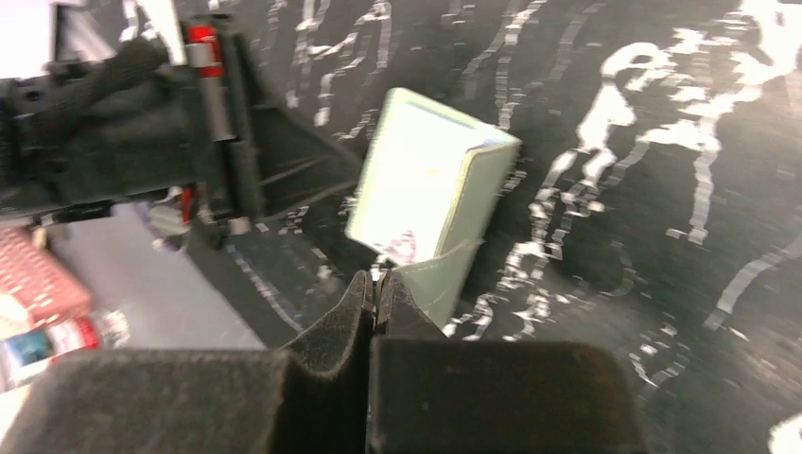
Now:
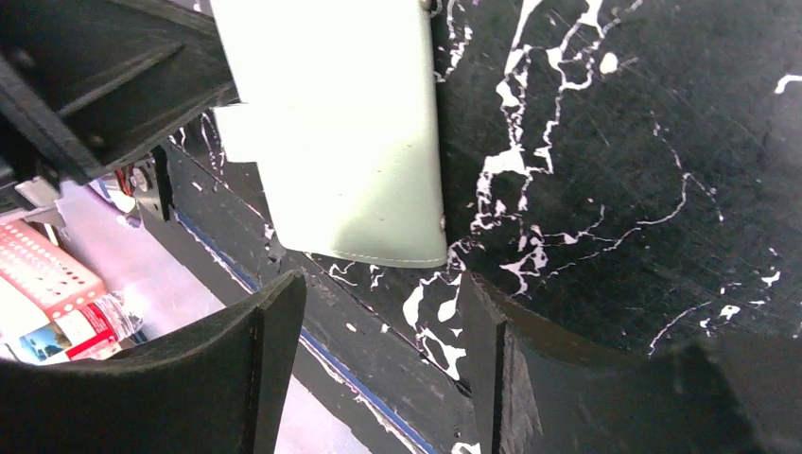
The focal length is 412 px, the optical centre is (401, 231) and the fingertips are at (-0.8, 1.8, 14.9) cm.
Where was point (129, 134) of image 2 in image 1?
[281, 200]
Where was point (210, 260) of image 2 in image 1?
[252, 289]
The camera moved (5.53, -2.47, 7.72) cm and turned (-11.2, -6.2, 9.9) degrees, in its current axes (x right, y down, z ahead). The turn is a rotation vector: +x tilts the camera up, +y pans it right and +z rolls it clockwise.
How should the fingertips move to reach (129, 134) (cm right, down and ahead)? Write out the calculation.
Same point in image 1: (281, 200)
Lens distortion: small
Without the rotation = (281, 200) rotated by (11.2, 6.2, -9.9) degrees = (315, 137)
Disparity in x = 315 - 129 = 186 px
Pixels from centre = 315 - 401 = -86 px
Depth = (focal length · move right - pixels from centre · move ahead) / disparity = (412 · 5.53 - (-86) · 7.72) / 186 = (2278.36 - (-663.92)) / 186 = 2942.28 / 186 = 15.8 cm
Right of the camera ≈ -10.6 cm
Down from the camera ≈ -3.8 cm
From the fingertips = (right, down, depth) - fingertips = (-10.6, -3.8, 15.8) - (-0.8, 1.8, 14.9) = (-9.8, -5.6, 0.9) cm
Would closing now pinch that exact spot? no
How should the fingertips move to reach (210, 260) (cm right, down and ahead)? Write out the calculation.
Same point in image 1: (252, 289)
Lens distortion: small
Without the rotation = (252, 289) rotated by (11.2, 6.2, -9.9) degrees = (307, 228)
Disparity in x = 307 - 210 = 97 px
Pixels from centre = 307 - 401 = -94 px
Depth = (focal length · move right - pixels from centre · move ahead) / disparity = (412 · 5.53 - (-94) · 7.72) / 97 = (2278.36 - (-725.68)) / 97 = 3004.04 / 97 = 31.0 cm
Right of the camera = (x - centre x) · depth / focal length = (210 - 401) · 31.0 / 412 = -14.4 cm
Down from the camera = (y - centre y) · depth / focal length = (260 - 231) · 31.0 / 412 = 2.2 cm
From the fingertips = (right, down, depth) - fingertips = (-14.4, 2.2, 31.0) - (-0.8, 1.8, 14.9) = (-13.6, 0.4, 16.1) cm
Would closing now pinch that exact spot? no
